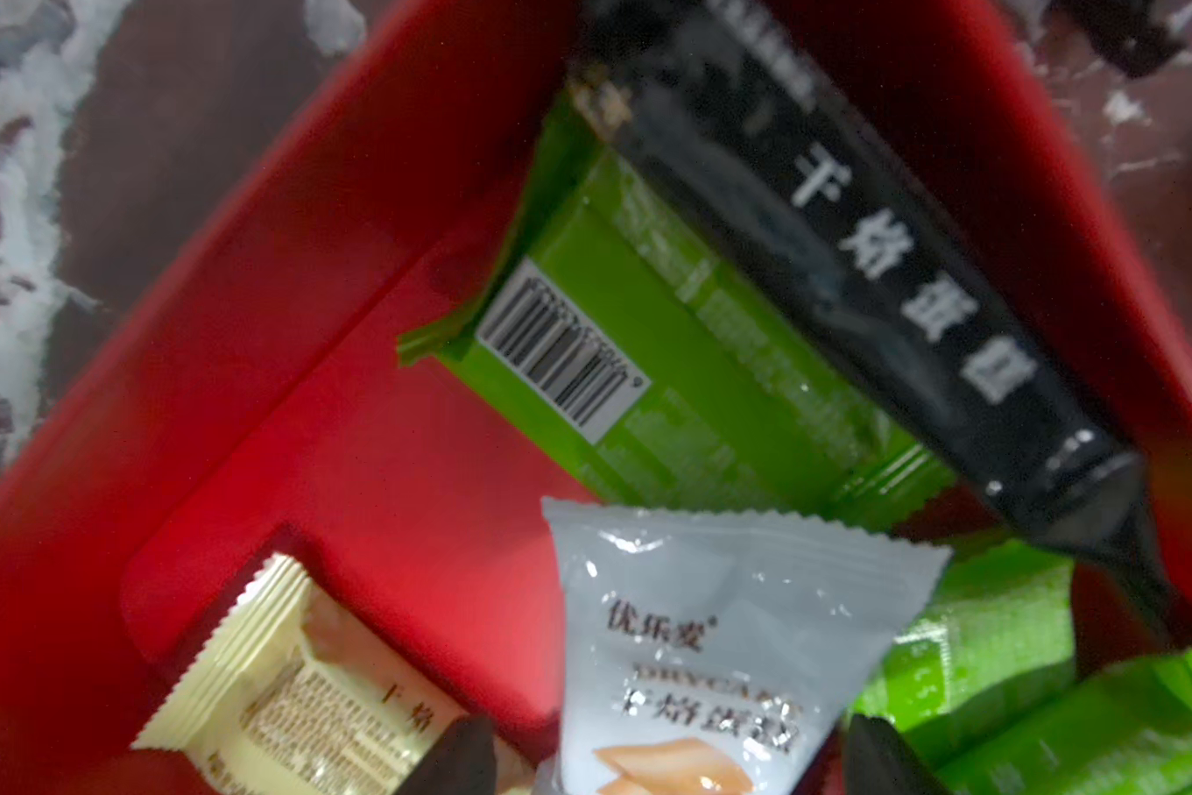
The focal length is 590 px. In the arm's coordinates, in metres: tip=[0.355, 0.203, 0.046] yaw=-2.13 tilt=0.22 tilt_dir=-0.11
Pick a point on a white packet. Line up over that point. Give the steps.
White packet: at (714, 658)
Going straight down, the gripper lands at: (672, 717)
Gap right in the picture ≈ 0.006 m
Gap up in the picture ≈ 0.012 m
Picture right, in the arm's axes = (cos(yaw), sin(yaw)) = (cos(-2.13), sin(-2.13)) = (-0.531, -0.848)
Picture up, in the arm's axes = (-sin(yaw), cos(yaw)) = (0.848, -0.531)
Move = gap right × picture right + gap up × picture up = 0.006 × (-0.531, -0.848) + 0.012 × (0.848, -0.531) = (0.007, -0.011) m
New position = tip + move = (0.355, 0.203) + (0.007, -0.011) = (0.362, 0.192) m
Distance to move = √(0.007² + (-0.011)²) = 0.013 m
Lined up before moving (within 0.02 m)? 0.013 < 0.02, so yes
